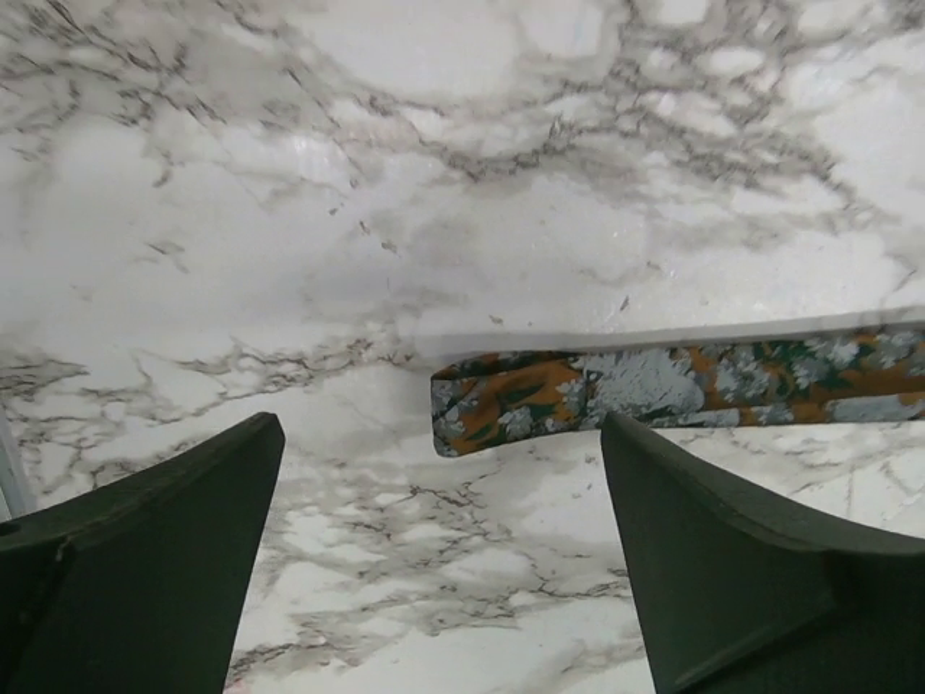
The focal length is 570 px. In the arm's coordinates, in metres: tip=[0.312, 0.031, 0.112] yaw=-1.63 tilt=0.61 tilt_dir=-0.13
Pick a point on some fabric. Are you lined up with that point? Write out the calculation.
Fabric: pixel (493, 401)
Spot straight below the gripper: (439, 336)
Gap right in the picture ≈ 0.021 m
Gap up in the picture ≈ -0.019 m
Picture right, in the arm's axes = (cos(yaw), sin(yaw)) = (cos(-1.63), sin(-1.63)) = (-0.059, -0.998)
Picture up, in the arm's axes = (-sin(yaw), cos(yaw)) = (0.998, -0.059)
Move = gap right × picture right + gap up × picture up = 0.021 × (-0.059, -0.998) + (-0.019) × (0.998, -0.059) = (-0.020, -0.020) m
Goal = tip + move = (0.312, 0.031) + (-0.020, -0.020) = (0.292, 0.011) m
Length of the move = √((-0.020)² + (-0.020)²) = 0.028 m
Lined up (within 0.02 m)? 0.028 ≥ 0.02, so no
